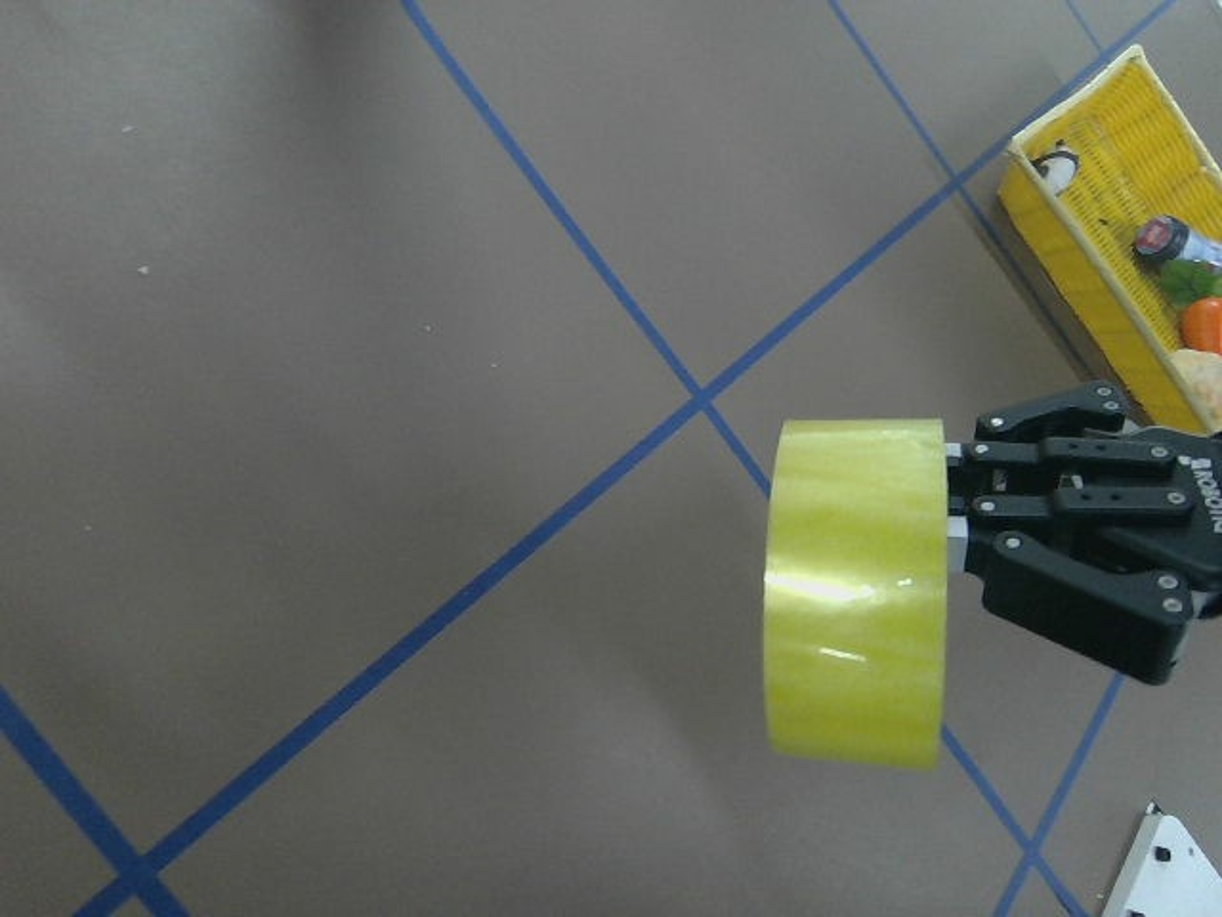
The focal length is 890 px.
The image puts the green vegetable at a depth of 77.3 cm.
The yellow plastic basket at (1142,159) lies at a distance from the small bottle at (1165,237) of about 8.2 cm.
